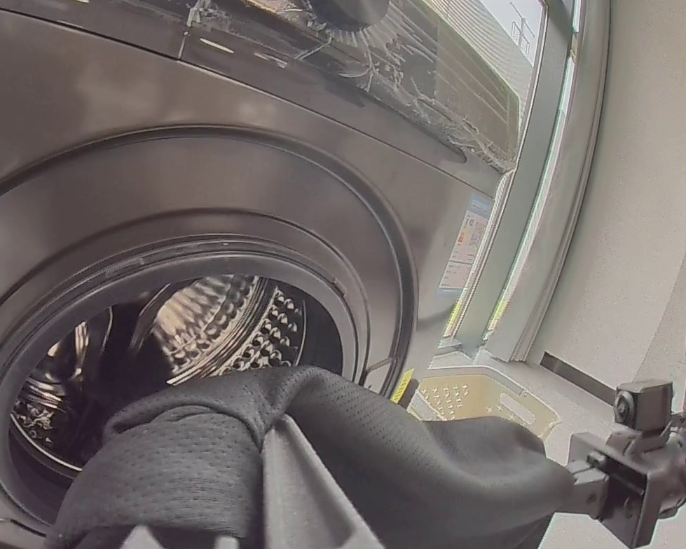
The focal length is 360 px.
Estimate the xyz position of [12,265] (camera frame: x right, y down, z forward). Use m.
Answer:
(-0.159, 0.001, 0.131)

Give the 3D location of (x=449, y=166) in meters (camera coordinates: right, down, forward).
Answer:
(0.097, -0.092, 0.317)

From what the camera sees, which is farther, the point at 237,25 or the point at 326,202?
the point at 326,202

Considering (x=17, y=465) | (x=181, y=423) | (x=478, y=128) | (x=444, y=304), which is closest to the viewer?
(x=181, y=423)

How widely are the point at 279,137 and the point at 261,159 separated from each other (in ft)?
0.06

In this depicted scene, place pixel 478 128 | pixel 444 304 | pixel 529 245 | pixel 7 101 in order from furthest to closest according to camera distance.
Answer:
pixel 529 245, pixel 444 304, pixel 478 128, pixel 7 101

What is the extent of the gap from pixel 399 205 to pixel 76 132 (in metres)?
0.23

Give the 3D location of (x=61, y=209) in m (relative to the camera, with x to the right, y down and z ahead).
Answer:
(-0.133, -0.028, 0.138)

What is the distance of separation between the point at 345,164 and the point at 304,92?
2.34 inches

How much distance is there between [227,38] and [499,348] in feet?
7.61

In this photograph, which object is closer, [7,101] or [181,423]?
[181,423]

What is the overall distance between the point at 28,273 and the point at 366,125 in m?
0.22

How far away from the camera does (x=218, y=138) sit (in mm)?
177

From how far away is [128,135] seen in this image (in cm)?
14.1

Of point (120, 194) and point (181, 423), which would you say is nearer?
point (181, 423)

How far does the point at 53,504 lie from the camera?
0.21 meters

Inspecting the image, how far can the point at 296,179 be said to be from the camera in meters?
0.22

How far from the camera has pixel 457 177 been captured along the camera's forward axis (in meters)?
0.33

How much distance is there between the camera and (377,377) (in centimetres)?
39.5

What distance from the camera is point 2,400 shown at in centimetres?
14.8

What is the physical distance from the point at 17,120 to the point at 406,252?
0.969ft

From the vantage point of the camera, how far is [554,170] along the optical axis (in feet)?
6.50

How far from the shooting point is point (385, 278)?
0.33m
